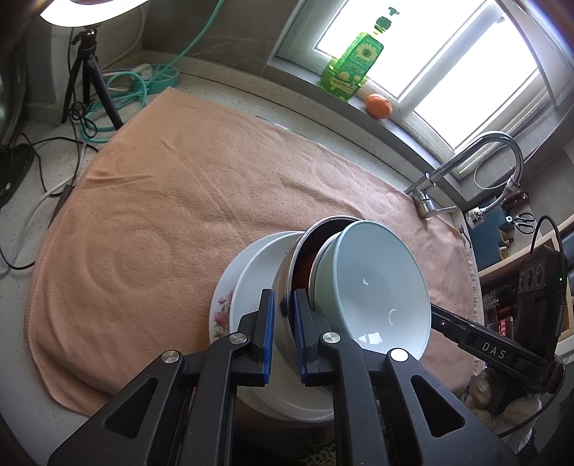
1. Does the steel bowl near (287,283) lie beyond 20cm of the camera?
No
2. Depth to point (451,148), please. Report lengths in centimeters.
61.0cm
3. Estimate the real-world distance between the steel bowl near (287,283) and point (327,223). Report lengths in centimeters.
5.9cm
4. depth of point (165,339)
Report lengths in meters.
0.166m
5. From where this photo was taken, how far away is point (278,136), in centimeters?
35.3cm
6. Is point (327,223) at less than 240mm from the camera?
Yes
